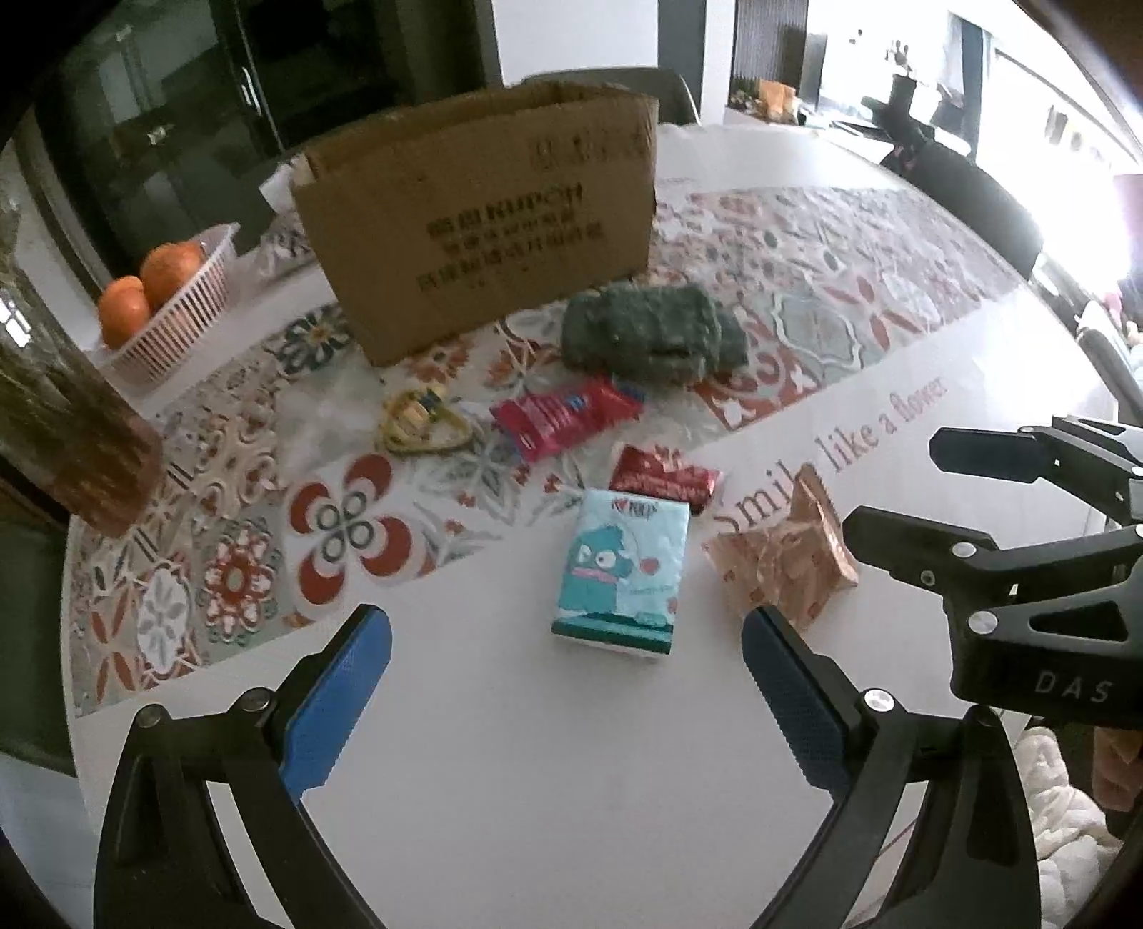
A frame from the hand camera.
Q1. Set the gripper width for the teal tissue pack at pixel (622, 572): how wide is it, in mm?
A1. My estimate is 52 mm.

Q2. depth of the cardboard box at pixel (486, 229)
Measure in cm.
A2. Around 23.6 cm.

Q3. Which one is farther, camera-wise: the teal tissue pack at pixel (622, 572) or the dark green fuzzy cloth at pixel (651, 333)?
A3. The dark green fuzzy cloth, I'd say.

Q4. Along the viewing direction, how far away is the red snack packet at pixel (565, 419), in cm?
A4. Estimated at 23.0 cm.

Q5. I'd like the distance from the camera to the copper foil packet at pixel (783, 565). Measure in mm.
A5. Its depth is about 182 mm.

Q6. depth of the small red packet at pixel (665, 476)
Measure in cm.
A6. It's about 21.9 cm away.

